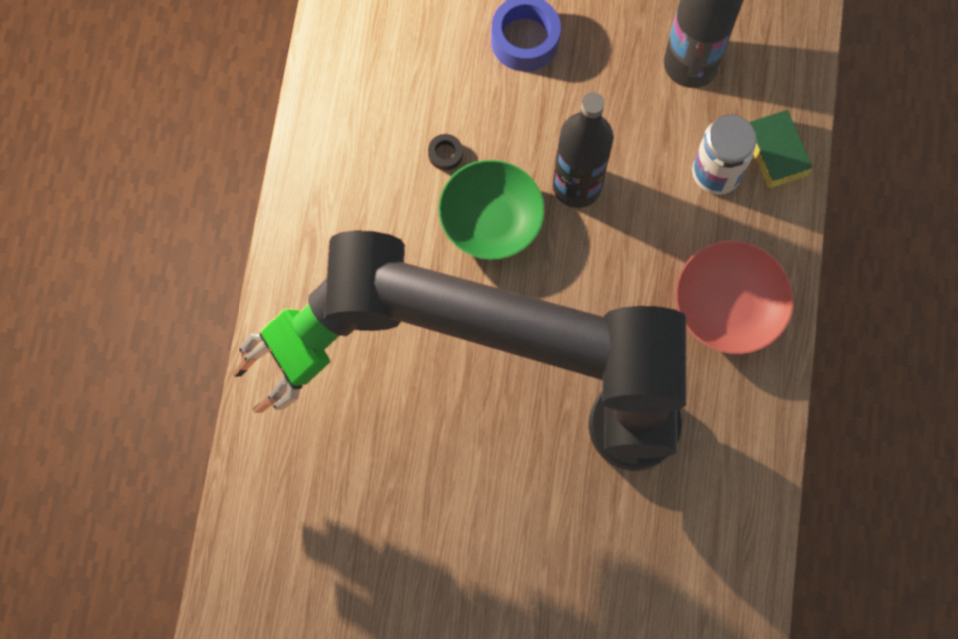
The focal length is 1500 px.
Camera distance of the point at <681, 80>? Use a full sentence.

Relative to the camera, the point at <681, 80> sits at a depth of 2.31 m.

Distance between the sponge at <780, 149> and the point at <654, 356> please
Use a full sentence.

The estimated distance from the point at <654, 356> to the sponge at <780, 149> is 0.63 m.

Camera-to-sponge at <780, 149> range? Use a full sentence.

In this image, the depth of the sponge at <780, 149> is roughly 2.26 m.

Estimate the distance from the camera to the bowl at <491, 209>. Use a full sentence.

Along the camera's viewing axis, the bowl at <491, 209> is 2.27 m out.

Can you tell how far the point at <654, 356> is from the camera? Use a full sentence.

Looking through the camera, the point at <654, 356> is about 1.76 m away.

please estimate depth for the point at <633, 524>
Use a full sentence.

The estimated depth of the point at <633, 524> from the camera is 2.14 m.

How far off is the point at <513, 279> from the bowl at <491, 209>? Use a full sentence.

As the crow flies, the bowl at <491, 209> to the point at <513, 279> is 0.11 m.

